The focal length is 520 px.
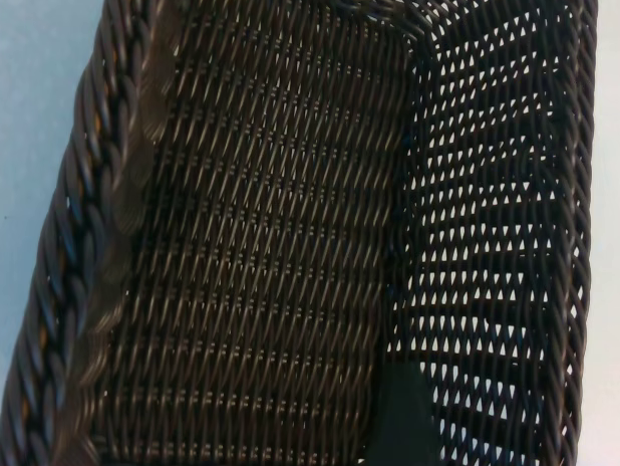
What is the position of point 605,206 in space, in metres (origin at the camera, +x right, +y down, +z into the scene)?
(0.249, -0.022, 0.435)

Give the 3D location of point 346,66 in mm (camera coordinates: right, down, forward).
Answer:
(24, -107, 332)

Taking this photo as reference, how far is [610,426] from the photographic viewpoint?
0.41m

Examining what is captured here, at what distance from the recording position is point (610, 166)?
17.37 inches

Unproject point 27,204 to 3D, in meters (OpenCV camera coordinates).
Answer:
(-0.145, -0.015, 0.270)

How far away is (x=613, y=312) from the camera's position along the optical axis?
1.402 ft

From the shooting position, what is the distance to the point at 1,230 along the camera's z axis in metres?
0.27

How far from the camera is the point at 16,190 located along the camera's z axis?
26.9cm

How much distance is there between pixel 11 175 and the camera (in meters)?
0.27

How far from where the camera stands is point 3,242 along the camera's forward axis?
0.27 meters

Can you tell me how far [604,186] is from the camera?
0.44 m

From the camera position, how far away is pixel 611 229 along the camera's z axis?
0.43 meters
